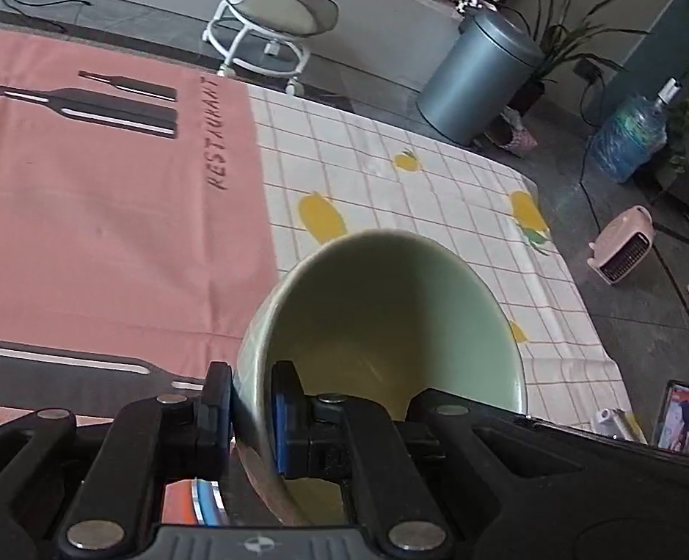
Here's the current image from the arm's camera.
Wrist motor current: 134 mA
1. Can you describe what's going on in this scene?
A black gripper is at the rim of a pale green bowl above a table. The table is covered with a cloth that is part pink with dark bottle prints and part white with a grid and yellow fruit. On the grey floor beyond are a bin, a chair with a white base, a large clear water bottle and a small pink appliance.
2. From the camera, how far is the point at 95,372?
Approximately 0.30 metres
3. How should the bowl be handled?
Grip the rim gently and avoid knocking it.
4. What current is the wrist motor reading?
134 mA
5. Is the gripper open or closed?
Partly open, with the bowl's wall between its jaws.
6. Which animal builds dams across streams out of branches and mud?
Beavers build dams out of branches and mud.
